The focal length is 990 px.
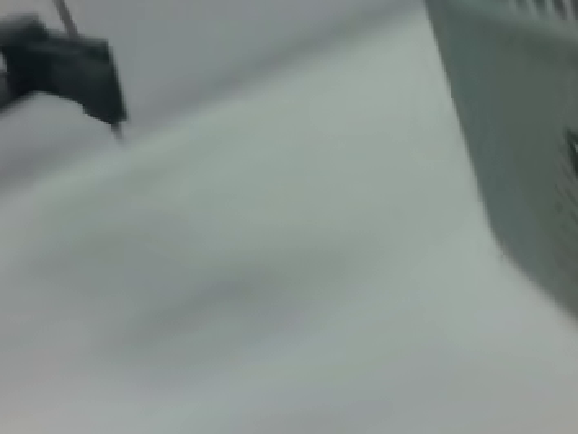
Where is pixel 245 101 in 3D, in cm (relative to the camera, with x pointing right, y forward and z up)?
(-3.5, 80.0, 9.4)

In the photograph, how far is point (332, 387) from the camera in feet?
1.503

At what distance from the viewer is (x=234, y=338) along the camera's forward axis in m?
0.516

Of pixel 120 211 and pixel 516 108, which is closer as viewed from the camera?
pixel 516 108

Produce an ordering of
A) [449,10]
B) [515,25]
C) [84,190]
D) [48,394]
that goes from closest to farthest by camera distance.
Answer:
[515,25] → [449,10] → [48,394] → [84,190]

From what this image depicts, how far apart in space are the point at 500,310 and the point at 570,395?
68mm

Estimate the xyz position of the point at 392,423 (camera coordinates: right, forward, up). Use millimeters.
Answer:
(44, 426, -88)

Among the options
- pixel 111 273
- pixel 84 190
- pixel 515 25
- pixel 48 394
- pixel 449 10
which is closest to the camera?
pixel 515 25

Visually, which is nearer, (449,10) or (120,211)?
(449,10)

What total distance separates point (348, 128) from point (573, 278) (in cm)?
29.8

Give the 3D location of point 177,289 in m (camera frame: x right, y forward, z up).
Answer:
(-0.066, 0.577, -0.043)

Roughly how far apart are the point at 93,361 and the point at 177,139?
27.5 centimetres

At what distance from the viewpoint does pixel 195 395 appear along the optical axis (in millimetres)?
486

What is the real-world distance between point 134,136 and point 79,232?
5.91 inches

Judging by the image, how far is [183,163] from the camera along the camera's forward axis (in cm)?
73.1

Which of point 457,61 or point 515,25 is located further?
point 457,61

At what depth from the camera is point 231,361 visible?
19.69 inches

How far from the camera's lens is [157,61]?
33.24 inches

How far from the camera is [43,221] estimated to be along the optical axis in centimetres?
72.3

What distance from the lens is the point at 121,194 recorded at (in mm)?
719

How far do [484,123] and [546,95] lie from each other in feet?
0.237

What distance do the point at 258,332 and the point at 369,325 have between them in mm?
62

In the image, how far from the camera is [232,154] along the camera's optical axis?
28.36 inches
